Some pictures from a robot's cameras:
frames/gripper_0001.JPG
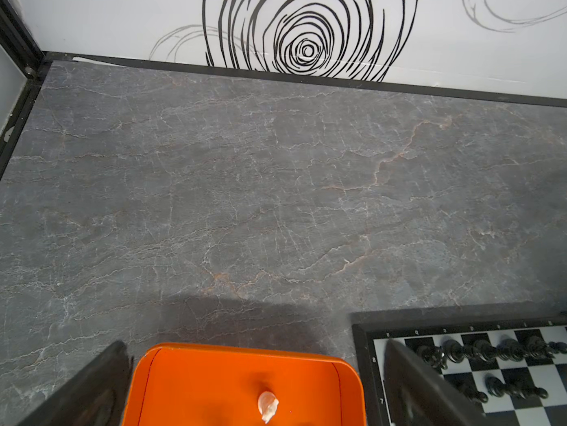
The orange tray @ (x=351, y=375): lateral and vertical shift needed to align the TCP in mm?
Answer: right by 82 mm and down by 144 mm
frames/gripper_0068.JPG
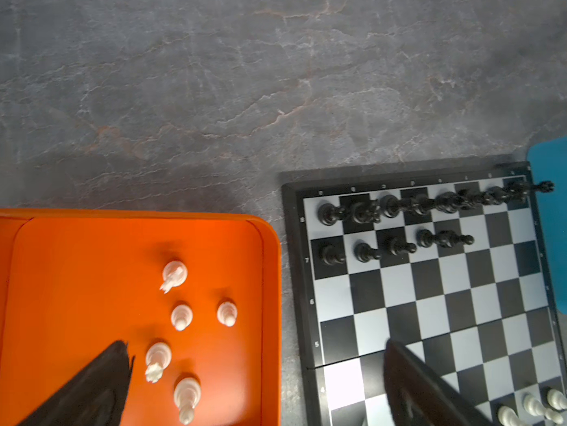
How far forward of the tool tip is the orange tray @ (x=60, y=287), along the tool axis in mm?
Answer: 90 mm
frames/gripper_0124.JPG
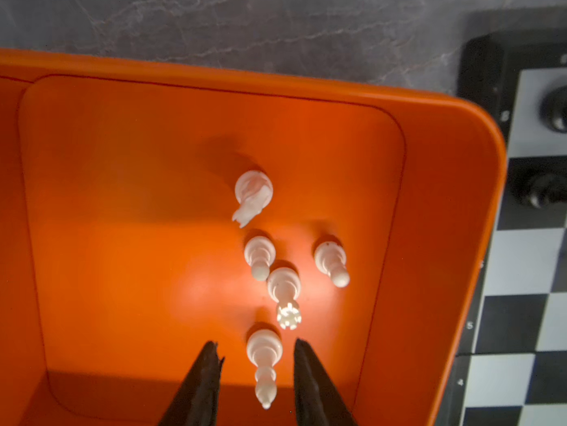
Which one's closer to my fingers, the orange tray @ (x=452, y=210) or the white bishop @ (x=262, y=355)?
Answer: the white bishop
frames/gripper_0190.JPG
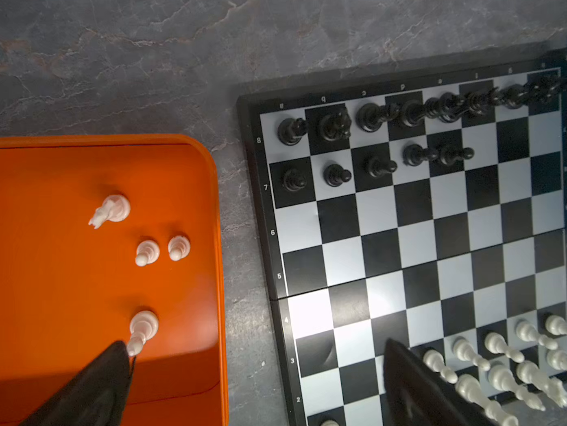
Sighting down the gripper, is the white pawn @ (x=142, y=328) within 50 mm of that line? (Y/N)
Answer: N
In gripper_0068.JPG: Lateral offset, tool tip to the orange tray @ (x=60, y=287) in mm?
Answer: left by 141 mm
